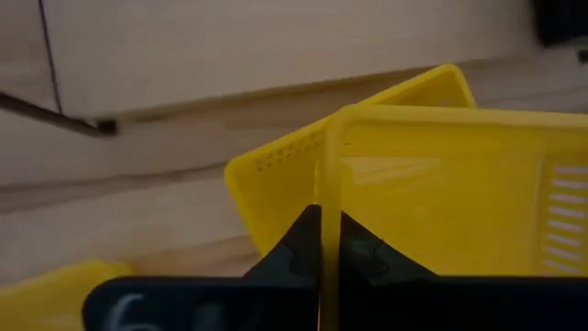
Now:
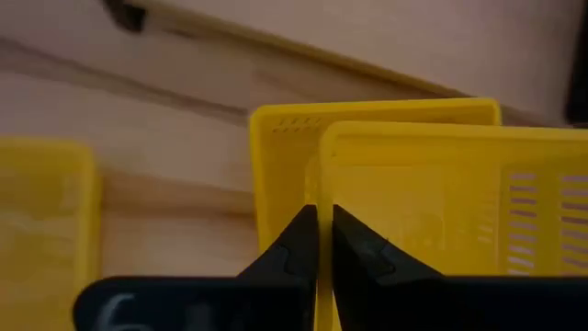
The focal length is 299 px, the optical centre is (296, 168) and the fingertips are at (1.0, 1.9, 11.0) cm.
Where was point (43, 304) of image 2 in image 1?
out of view
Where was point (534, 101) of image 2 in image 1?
[499, 44]
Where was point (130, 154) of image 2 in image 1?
[146, 239]
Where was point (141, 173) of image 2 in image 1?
[161, 250]
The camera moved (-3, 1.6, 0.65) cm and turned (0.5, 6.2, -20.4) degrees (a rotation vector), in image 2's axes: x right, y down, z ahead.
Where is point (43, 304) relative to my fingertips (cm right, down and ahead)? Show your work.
Same point in image 1: out of view, so can't triangulate
Depth ≈ 16.2 cm
Right of the camera ≈ -13.9 cm
Down from the camera ≈ 7.5 cm
From the fingertips = (right, down, depth) − fingertips = (-13.9, 7.5, 16.2) − (1.0, 1.9, 11.0) = (-14.9, 5.6, 5.2) cm
Between the fingers? no
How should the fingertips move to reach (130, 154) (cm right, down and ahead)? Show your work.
Same point in image 1: (146, 239)
Lens distortion: small
Corrected for the turn = (146, 239) rotated by (-0.5, -6.2, 20.4) degrees = (86, 180)
Shift in x = 86 − 130 = -44 px
Pixels from centre = 86 − 296 = -210 px
Depth = (focal length × move right − pixels from centre × move ahead) ÷ shift = (299 × (-3) − (-210) × 0.65) ÷ (-44) = (-897 − (-136.5)) ÷ (-44) = -760.5 ÷ (-44) = 17.3 cm
Right of the camera = (x − centre x) × depth ÷ focal length = (130 − 296) × 17.3 ÷ 299 = -9.6 cm
Down from the camera = (y − centre y) × depth ÷ focal length = (154 − 168) × 17.3 ÷ 299 = -0.8 cm
From the fingertips = (right, down, depth) − fingertips = (-9.6, -0.8, 17.3) − (1.0, 1.9, 11.0) = (-10.6, -2.7, 6.3) cm
Between the fingers? no
